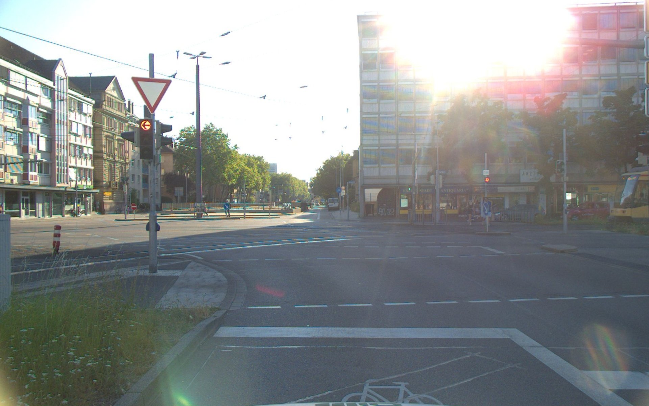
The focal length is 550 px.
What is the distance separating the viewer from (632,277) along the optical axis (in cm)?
1106

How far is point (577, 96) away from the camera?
53780mm

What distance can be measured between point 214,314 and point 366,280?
412 cm

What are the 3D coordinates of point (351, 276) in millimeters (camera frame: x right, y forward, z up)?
(440, 11220, -1509)

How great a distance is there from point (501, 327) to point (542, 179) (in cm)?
4583

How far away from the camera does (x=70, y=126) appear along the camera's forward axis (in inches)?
2936

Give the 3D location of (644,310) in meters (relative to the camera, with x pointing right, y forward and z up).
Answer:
(4.57, 7.93, -1.53)

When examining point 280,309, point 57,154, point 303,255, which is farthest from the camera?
point 57,154

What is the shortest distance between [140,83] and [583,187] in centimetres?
5664

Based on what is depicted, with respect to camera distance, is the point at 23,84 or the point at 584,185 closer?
the point at 584,185

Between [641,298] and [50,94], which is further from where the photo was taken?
[50,94]

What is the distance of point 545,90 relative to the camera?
2128 inches

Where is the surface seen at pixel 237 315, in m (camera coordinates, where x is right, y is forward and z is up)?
(-1.24, 7.32, -1.48)

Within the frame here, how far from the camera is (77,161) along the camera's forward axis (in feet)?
251

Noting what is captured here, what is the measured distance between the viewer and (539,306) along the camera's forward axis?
819cm

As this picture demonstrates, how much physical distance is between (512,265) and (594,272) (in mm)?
1855

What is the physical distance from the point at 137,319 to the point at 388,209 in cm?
5361

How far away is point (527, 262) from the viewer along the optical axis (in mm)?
13825

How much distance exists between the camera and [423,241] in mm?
20711

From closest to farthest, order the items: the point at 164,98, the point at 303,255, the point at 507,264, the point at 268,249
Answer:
the point at 164,98, the point at 507,264, the point at 303,255, the point at 268,249

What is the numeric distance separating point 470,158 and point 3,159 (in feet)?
159

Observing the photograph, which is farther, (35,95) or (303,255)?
(35,95)

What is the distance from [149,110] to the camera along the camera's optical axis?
11.6 m
